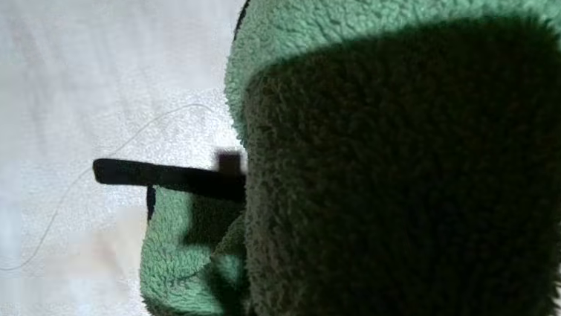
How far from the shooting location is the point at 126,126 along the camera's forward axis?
0.188m

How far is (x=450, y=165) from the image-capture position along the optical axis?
0.199 ft

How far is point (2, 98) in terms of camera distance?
0.189 m

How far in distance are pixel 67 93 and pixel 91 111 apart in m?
0.011

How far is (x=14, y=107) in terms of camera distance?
188 mm

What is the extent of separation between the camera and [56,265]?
0.597ft

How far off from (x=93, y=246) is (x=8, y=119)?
58 mm

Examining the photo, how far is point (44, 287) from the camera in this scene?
181 millimetres

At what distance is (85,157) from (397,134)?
0.500 feet

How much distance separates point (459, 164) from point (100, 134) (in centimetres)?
15.7

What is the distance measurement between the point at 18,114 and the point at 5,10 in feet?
0.131

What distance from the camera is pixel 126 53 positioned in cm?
19.2

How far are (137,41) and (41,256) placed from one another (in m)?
0.089

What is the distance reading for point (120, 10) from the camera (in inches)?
7.61

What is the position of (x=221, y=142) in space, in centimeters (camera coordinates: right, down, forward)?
(-2.2, -0.6, 18.9)

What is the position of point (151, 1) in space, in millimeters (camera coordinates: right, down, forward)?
(-49, -60, 194)

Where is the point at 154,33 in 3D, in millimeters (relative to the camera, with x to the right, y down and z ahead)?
(-48, -47, 193)

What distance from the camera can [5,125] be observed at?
18.7cm
